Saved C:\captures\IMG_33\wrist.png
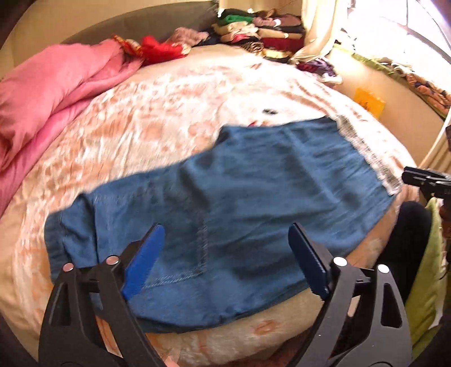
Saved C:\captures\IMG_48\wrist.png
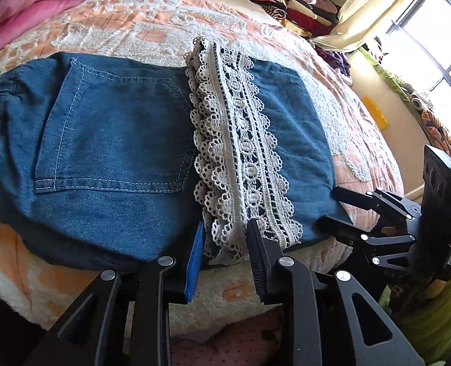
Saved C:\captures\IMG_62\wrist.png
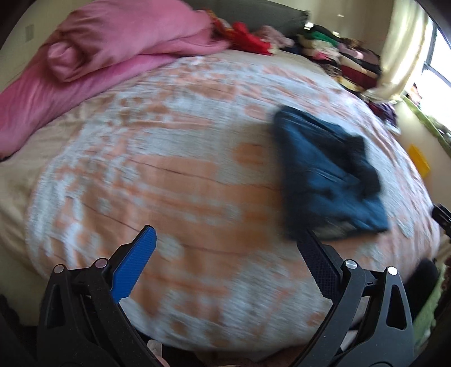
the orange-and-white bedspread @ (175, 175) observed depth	184 millimetres
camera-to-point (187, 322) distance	113 millimetres
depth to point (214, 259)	144 millimetres
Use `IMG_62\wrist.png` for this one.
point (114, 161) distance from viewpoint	181 millimetres
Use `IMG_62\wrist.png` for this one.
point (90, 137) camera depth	219 millimetres
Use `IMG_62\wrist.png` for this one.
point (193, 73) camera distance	378 millimetres
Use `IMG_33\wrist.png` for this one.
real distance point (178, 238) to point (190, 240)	12 millimetres
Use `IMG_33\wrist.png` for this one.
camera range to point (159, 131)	286 millimetres
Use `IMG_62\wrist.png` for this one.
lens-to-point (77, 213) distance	141 millimetres
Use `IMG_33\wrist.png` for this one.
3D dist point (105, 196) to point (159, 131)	170 millimetres
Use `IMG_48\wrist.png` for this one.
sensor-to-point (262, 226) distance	127 millimetres
